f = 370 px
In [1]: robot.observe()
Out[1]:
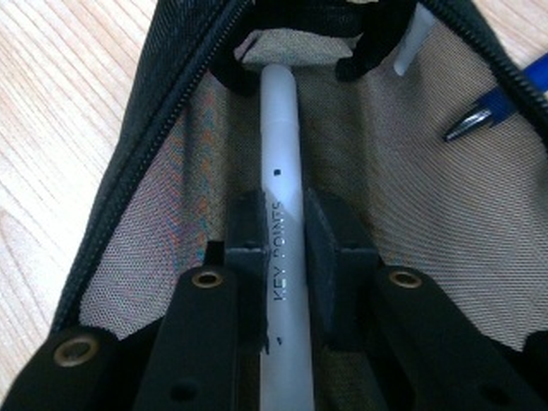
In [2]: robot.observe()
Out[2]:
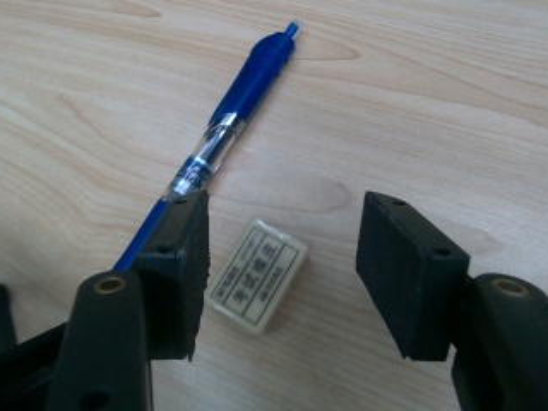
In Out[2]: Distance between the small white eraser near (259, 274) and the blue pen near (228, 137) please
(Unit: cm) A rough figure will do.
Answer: Taking depth into account, the small white eraser near (259, 274) and the blue pen near (228, 137) are 6 cm apart.
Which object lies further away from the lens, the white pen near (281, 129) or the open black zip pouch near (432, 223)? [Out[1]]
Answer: Of the two, the white pen near (281, 129) and the open black zip pouch near (432, 223), the farther is the open black zip pouch.
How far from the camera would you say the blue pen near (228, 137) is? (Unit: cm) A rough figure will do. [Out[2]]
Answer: The camera depth at the blue pen near (228, 137) is 14 cm.
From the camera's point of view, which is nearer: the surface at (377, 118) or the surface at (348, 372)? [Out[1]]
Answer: Of the surface at (348, 372) and the surface at (377, 118), the one nearer the lens is the surface at (348, 372).
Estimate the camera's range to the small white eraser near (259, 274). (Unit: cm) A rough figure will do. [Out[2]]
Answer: The camera's distance to the small white eraser near (259, 274) comes out to 12 cm.
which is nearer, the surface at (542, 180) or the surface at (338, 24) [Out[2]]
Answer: Between the surface at (542, 180) and the surface at (338, 24), the one closer to the camera is the surface at (542, 180).
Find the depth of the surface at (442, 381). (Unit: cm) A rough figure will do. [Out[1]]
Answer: The picture puts the surface at (442, 381) at a depth of 5 cm.
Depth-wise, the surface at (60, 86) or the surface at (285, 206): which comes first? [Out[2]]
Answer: The surface at (60, 86) and the surface at (285, 206) differ in depth, and the closer of them is the surface at (285, 206).
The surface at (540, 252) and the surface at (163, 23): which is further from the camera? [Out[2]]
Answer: Given the surface at (540, 252) and the surface at (163, 23), the farther one from the lens is the surface at (163, 23).
